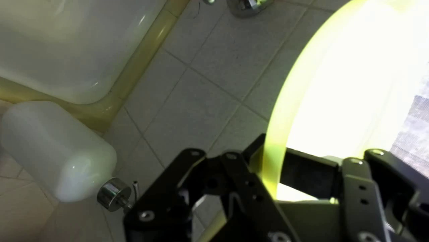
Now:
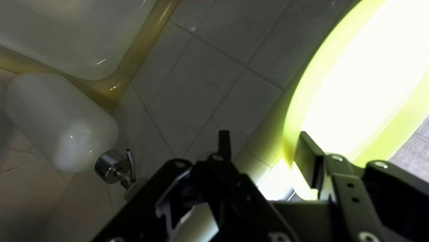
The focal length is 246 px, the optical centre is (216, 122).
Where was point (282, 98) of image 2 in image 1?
hidden
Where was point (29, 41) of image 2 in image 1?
[21, 68]
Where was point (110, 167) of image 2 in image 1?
[113, 196]
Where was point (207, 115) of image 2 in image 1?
[207, 146]
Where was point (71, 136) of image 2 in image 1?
[73, 167]
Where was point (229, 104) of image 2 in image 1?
[228, 137]
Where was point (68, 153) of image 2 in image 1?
[70, 184]
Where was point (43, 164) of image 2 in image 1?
[31, 189]
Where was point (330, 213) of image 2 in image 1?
on the gripper
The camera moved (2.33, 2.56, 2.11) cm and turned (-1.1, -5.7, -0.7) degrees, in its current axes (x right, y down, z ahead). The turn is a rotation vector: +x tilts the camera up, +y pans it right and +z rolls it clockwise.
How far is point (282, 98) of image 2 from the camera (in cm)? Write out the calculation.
Match in image 1: hidden, so can't triangulate
Estimated depth ≈ 17.4 cm
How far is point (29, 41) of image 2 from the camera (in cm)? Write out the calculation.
Match in image 1: (21, 68)
Lens distortion: small
Without the rotation = (21, 68) rotated by (1.1, 5.7, 0.7) degrees = (58, 65)
Parallax in x = 58 - 29 = 29 px
Pixels from centre = 58 - 216 = -158 px
Depth = (focal length * move right - pixels from centre * move ahead) / parallax = (246 * 2.33 - (-158) * 2.11) / 29 = (573.18 - (-333.38)) / 29 = 906.56 / 29 = 31.3 cm
